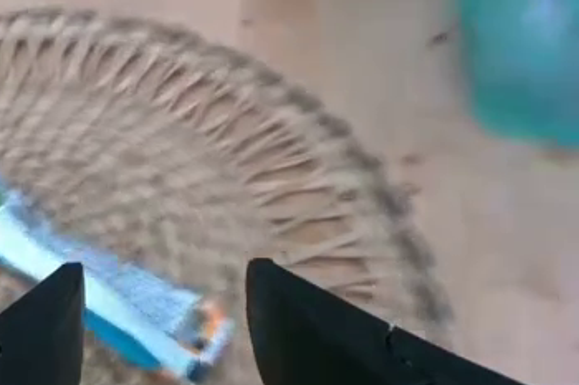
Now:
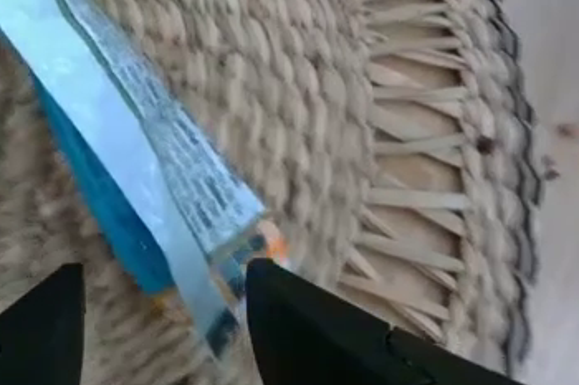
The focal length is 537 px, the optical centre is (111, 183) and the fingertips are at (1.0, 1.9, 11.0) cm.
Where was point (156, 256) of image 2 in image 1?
[139, 346]
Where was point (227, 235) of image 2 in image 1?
[180, 318]
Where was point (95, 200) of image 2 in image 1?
[100, 333]
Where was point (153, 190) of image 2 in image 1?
[122, 313]
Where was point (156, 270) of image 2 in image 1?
[147, 355]
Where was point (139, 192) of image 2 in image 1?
[115, 317]
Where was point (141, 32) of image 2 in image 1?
[104, 234]
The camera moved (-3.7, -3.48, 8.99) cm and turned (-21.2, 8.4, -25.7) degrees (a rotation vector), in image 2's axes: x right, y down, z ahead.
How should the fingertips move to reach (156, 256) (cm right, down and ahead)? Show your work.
Same point in image 1: (139, 346)
Lens distortion: small
Corrected for the turn = (139, 346) rotated by (21.2, -8.4, 25.7) degrees = (34, 128)
Disparity in y = 128 - 256 = -128 px
Pixels from centre = 128 - 183 = -55 px
Depth = (focal length * move down - pixels from centre * move ahead) / disparity = (537 * (-3.48) - (-55) * 8.99) / (-128) = (-1868.76 - (-494.45)) / (-128) = -1374.31 / (-128) = 10.7 cm
Right of the camera = (x - centre x) * depth / focal length = (156 - 111) * 10.7 / 537 = 0.9 cm
Down from the camera = (y - centre y) * depth / focal length = (256 - 183) * 10.7 / 537 = 1.5 cm
From the fingertips = (right, down, depth) - fingertips = (0.9, 1.5, 10.7) - (1.0, 1.9, 11.0) = (-0.1, -0.4, -0.3) cm
Would the fingertips close on that exact spot? yes
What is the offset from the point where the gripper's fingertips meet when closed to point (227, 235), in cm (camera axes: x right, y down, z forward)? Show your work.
Same point in image 1: (180, 318)
Lens distortion: small
Corrected for the turn = (180, 318) rotated by (21.2, -8.4, 25.7) degrees = (82, 121)
Disparity in x = 82 - 227 = -145 px
Pixels from centre = 82 - 111 = -29 px
Depth = (focal length * move right - pixels from centre * move ahead) / disparity = (537 * (-3.7) - (-29) * 8.99) / (-145) = (-1986.9 - (-260.71)) / (-145) = -1726.19 / (-145) = 11.9 cm
Right of the camera = (x - centre x) * depth / focal length = (227 - 111) * 11.9 / 537 = 2.6 cm
Down from the camera = (y - centre y) * depth / focal length = (235 - 183) * 11.9 / 537 = 1.2 cm
From the fingertips = (right, down, depth) - fingertips = (2.6, 1.2, 11.9) - (1.0, 1.9, 11.0) = (1.6, -0.7, 0.9) cm
Would the fingertips close on that exact spot? maybe
